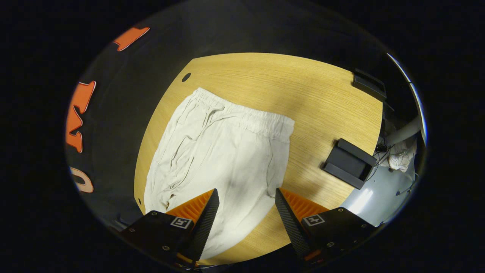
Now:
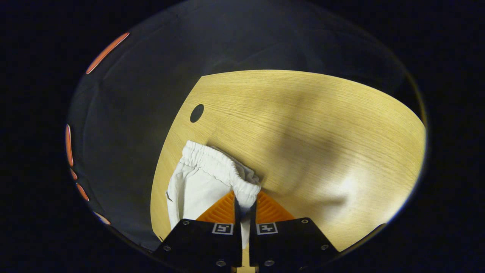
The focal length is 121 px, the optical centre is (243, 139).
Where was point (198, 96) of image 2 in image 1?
[189, 69]
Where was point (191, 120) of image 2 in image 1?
[182, 81]
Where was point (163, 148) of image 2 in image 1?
[160, 102]
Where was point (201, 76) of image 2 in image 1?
[193, 59]
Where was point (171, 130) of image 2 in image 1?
[169, 90]
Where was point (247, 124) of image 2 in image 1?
[208, 76]
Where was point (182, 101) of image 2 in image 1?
[178, 73]
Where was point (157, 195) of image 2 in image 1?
[148, 135]
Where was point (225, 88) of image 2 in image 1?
[204, 64]
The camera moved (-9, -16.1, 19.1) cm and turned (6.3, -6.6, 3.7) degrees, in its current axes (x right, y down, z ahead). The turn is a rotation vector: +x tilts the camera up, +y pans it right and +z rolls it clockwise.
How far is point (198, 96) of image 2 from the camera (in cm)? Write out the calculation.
Match in image 1: (189, 69)
Lens distortion: too large to triangulate
Depth by eye ≈ 30.3 cm
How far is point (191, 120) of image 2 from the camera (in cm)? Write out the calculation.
Match in image 1: (182, 81)
Lens distortion: too large to triangulate
Depth by eye ≈ 27.1 cm
